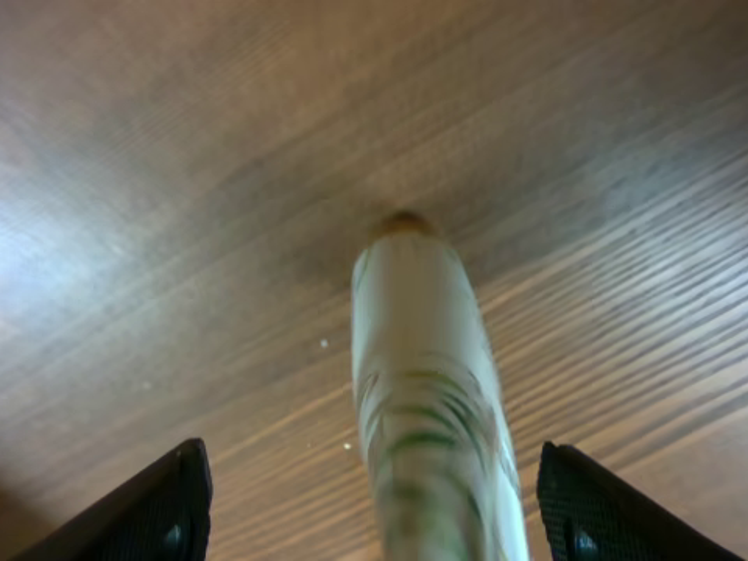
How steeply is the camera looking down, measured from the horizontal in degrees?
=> 68 deg
